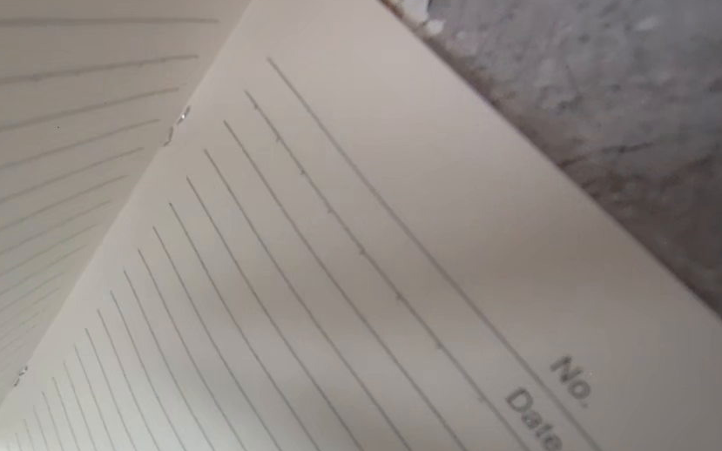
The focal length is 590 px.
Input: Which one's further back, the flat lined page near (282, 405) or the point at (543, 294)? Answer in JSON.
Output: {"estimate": "flat lined page near (282, 405)"}
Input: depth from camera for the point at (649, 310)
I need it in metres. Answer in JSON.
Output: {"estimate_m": 0.097}
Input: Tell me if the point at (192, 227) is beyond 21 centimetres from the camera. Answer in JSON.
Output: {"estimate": false}
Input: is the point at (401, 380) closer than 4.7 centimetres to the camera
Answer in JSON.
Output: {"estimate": false}
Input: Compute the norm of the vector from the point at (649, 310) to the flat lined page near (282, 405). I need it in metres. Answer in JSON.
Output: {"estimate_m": 0.066}
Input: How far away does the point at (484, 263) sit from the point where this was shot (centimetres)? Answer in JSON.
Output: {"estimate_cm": 10.7}
